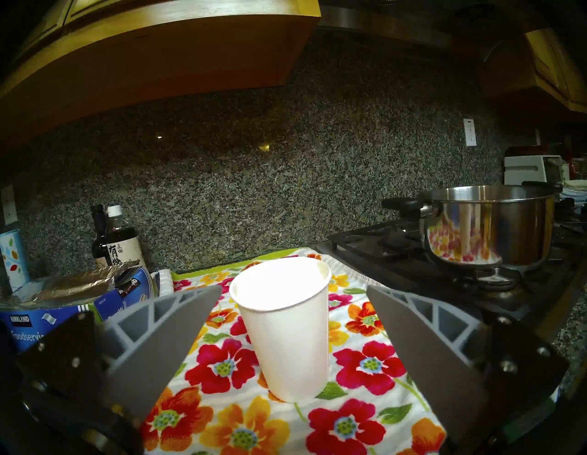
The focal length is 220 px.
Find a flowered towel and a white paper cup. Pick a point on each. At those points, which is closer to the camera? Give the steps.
Flowered towel: pixel (217, 406), depth: about 17.7 cm
White paper cup: pixel (280, 296), depth: about 21.1 cm
Depths: 17.7 < 21.1
Closer to the camera: flowered towel
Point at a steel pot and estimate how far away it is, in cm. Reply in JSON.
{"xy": [488, 226], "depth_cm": 22.4}
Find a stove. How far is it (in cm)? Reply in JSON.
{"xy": [386, 251], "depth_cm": 44.8}
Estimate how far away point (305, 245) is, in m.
0.668
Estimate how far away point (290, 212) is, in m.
0.640
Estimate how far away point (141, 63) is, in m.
0.347
